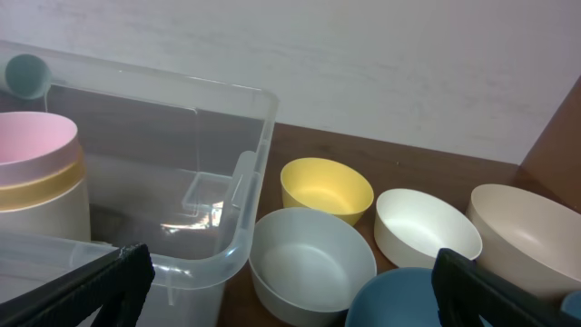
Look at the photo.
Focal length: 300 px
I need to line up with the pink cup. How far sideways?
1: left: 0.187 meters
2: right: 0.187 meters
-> 1: left: 0.187 meters
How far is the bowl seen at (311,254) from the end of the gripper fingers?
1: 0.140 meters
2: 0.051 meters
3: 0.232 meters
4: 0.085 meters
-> 3: 0.232 meters
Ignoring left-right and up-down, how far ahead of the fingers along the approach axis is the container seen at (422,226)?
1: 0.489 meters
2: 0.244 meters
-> 2: 0.244 meters
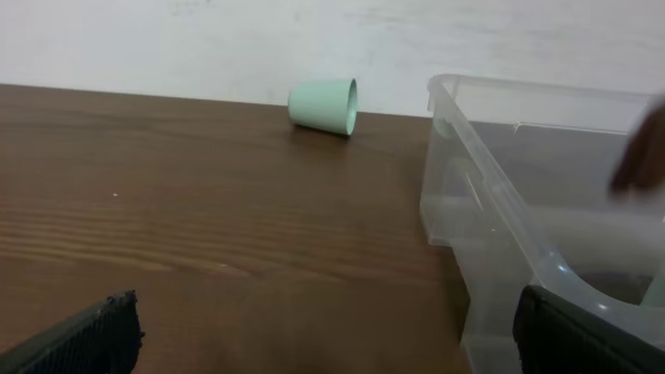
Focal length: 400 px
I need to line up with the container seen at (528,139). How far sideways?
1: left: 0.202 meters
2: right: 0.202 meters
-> 2: right: 0.202 meters
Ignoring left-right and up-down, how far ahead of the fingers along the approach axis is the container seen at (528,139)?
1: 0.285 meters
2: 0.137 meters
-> 1: 0.285 meters
